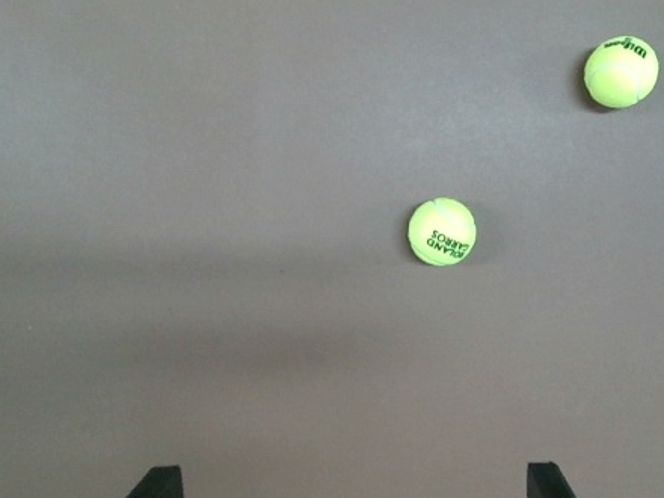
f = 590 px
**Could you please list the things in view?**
Two tennis balls, a plain surface, two dark gripper tips

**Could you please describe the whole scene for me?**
A plain grey-brown surface fills the view, with soft shadows and patches of light across it. Two bright yellow-green tennis balls with printed lettering rest on it, one near the upper right corner and the other right of the centre. Two dark tips, likely parts of the gripper, poke in at the bottom edge.

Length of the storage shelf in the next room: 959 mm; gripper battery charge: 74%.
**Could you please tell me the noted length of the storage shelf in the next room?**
The storage shelf in the next room is noted as 959 mm long.

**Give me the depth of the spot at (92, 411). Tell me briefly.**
The camera is separated from the spot at (92, 411) by 68.4 cm.

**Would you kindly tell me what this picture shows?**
The picture shows two yellow-green tennis balls with dark lettering resting on a plain grey-brown surface.

